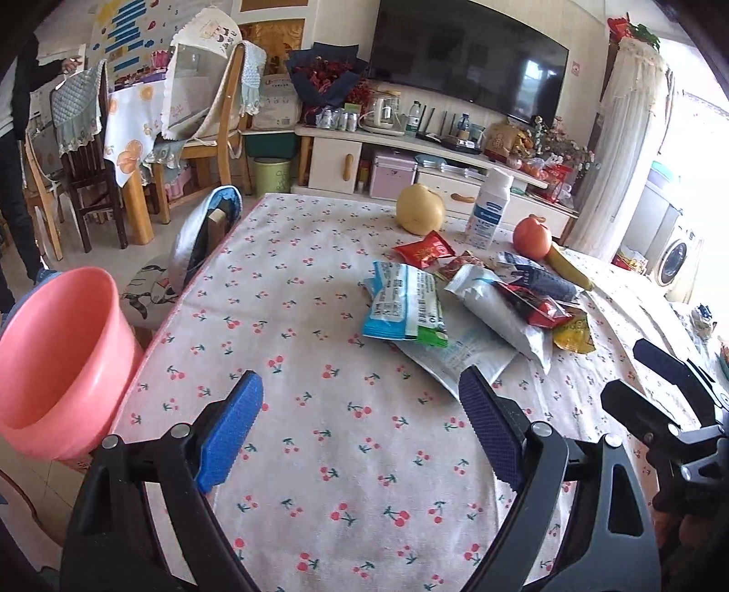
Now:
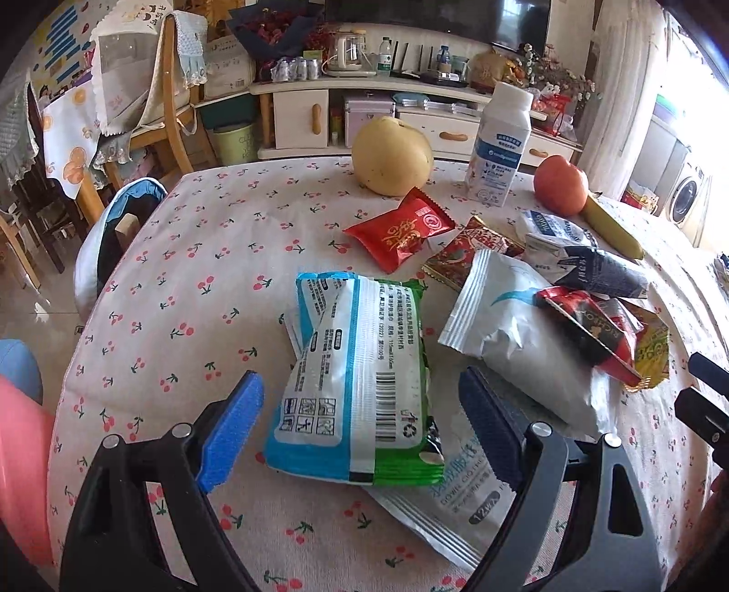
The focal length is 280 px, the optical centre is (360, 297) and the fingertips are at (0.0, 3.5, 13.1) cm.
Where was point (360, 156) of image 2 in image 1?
[401, 207]
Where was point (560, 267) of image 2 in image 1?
[512, 276]
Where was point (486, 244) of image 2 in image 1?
[471, 263]
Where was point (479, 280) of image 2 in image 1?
[464, 273]
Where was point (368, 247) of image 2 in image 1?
[406, 258]
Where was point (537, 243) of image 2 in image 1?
[501, 265]
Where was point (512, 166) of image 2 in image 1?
[495, 223]
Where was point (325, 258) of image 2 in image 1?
[382, 259]
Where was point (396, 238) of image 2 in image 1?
[421, 255]
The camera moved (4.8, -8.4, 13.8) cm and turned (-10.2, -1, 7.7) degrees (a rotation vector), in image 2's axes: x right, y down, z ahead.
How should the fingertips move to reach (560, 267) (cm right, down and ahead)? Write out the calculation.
Same point in image 1: (512, 276)
Lens distortion: noticeable, but triangulation still works here
Corrected for the turn = (512, 276) rotated by (10.2, 1, -7.7) degrees = (516, 202)
Disparity in y = 202 - 267 = -65 px
Pixels from centre = 202 - 297 = -95 px
Depth = (focal length * move down - pixels from centre * move ahead) / disparity = (280 * (-8.4) - (-95) * 13.8) / (-65) = (-2352 - (-1311)) / (-65) = -1041 / (-65) = 16.0 cm
Right of the camera ≈ 14.1 cm
Down from the camera ≈ -2.1 cm
From the fingertips = (right, down, depth) - fingertips = (14.1, -2.1, 16.0) - (0.0, 3.5, 13.1) = (14.1, -5.6, 2.9) cm
Is that point where the fingertips would close? no
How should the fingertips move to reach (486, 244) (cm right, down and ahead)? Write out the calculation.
Same point in image 1: (471, 263)
Lens distortion: small
Corrected for the turn = (471, 263) rotated by (10.2, 1, -7.7) degrees = (472, 194)
Disparity in y = 194 - 244 = -50 px
Pixels from centre = 194 - 297 = -103 px
Depth = (focal length * move down - pixels from centre * move ahead) / disparity = (280 * (-8.4) - (-103) * 13.8) / (-50) = (-2352 - (-1421.4)) / (-50) = -930.6 / (-50) = 18.6 cm
Right of the camera ≈ 9.2 cm
Down from the camera ≈ -3.8 cm
From the fingertips = (right, down, depth) - fingertips = (9.2, -3.8, 18.6) - (0.0, 3.5, 13.1) = (9.2, -7.3, 5.5) cm
Is that point where the fingertips would close? no
